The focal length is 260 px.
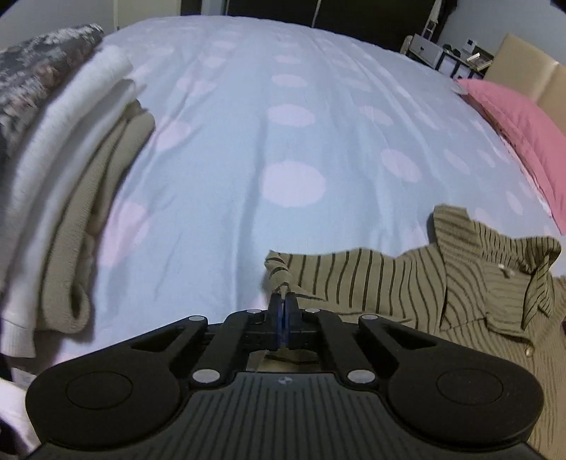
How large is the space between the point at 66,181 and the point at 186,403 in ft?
0.584

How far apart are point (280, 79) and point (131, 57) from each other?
0.371m

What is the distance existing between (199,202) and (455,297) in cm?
25.1

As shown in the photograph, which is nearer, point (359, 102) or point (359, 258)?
point (359, 258)

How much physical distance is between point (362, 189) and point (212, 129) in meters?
0.191

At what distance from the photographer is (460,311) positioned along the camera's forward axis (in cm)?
20.2

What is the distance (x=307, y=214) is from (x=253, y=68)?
369 millimetres

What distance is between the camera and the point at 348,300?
19.6cm

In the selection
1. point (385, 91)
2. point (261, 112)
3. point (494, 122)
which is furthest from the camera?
point (494, 122)

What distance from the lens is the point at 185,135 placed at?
27.9 centimetres

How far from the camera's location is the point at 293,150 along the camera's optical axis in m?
0.297

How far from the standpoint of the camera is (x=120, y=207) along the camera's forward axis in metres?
0.206

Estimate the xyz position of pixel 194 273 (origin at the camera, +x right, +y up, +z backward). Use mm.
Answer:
(-68, -26, -189)

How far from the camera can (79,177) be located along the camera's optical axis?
15.5cm

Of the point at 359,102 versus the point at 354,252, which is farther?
the point at 359,102

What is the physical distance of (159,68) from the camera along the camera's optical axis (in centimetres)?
38.9

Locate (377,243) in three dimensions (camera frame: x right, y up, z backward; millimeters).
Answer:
(88, -4, -243)

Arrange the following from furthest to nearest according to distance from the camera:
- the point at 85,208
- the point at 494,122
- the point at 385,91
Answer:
1. the point at 494,122
2. the point at 385,91
3. the point at 85,208

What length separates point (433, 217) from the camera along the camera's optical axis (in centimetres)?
26.0

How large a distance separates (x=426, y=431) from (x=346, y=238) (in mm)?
206

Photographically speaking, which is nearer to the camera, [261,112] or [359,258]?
[359,258]

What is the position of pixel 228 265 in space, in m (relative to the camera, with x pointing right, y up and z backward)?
(-0.044, -0.020, -0.200)

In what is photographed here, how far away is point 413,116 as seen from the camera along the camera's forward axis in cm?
46.8
